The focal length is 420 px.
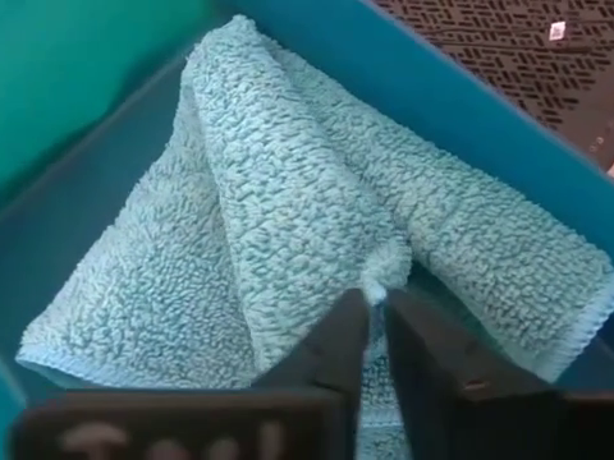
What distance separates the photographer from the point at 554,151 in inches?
3.64

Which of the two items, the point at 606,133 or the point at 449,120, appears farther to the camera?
the point at 606,133

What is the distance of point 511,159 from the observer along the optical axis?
106 mm

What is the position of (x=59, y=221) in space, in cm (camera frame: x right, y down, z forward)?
(-10.6, -0.4, 18.6)

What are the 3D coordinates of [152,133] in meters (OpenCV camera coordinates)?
(-0.068, -0.043, 0.189)

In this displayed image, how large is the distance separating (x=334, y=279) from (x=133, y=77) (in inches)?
5.66

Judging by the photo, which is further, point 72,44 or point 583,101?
point 583,101

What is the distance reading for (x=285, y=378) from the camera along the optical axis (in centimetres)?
6.1

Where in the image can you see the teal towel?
(283, 217)

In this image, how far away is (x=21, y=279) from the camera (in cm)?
18.2

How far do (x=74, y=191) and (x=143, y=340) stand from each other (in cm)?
9.4

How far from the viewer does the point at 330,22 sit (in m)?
0.13

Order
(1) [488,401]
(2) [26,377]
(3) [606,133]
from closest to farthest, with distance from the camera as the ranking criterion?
(1) [488,401]
(2) [26,377]
(3) [606,133]

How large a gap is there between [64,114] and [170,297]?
0.11 metres

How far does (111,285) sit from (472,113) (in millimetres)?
118

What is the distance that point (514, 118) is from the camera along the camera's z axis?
0.315ft

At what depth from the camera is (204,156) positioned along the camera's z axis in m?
0.15

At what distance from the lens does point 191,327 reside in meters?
0.13
